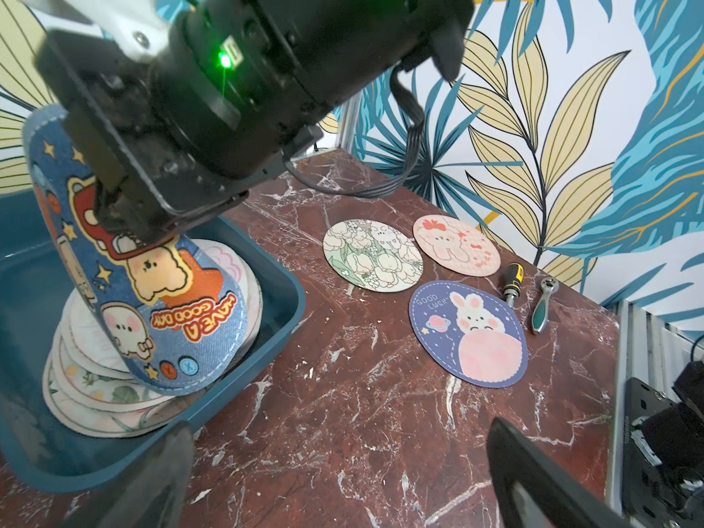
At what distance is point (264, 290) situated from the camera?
382 mm

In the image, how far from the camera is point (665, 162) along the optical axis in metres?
0.50

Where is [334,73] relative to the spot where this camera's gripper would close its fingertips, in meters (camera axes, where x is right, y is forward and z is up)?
(-0.002, 0.004, 0.110)

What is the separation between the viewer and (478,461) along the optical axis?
32.4 centimetres

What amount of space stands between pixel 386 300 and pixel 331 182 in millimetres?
326

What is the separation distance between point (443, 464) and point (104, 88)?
0.38m

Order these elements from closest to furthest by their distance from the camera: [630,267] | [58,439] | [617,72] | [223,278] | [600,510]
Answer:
[600,510]
[223,278]
[58,439]
[617,72]
[630,267]

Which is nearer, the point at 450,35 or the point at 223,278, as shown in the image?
the point at 450,35

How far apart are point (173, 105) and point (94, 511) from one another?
0.12 metres

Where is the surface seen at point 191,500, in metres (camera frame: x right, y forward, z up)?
(-0.135, 0.243, -0.186)

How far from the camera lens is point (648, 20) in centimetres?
45.2

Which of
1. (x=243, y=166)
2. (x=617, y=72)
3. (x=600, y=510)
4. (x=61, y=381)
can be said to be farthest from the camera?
(x=617, y=72)

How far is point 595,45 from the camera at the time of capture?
494 millimetres

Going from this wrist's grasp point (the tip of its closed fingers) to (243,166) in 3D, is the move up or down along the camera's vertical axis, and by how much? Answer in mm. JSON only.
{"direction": "up", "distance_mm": 89}

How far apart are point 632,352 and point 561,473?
0.60 metres

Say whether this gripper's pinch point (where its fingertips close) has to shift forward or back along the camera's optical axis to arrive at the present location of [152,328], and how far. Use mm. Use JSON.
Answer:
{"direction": "forward", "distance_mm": 94}

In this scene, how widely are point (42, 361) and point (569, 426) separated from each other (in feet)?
1.95

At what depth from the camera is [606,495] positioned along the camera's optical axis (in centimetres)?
33.4

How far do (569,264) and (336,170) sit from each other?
0.55 metres

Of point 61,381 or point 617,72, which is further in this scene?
point 617,72

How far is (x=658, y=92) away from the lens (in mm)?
475

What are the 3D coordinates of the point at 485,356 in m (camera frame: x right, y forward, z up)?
(0.187, 0.425, -0.121)

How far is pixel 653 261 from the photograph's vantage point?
0.56 m

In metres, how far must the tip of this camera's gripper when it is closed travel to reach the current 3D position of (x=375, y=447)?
0.25

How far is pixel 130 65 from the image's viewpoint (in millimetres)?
109

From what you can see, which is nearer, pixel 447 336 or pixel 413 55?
pixel 413 55

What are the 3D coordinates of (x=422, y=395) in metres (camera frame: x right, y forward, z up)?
(0.084, 0.362, -0.148)
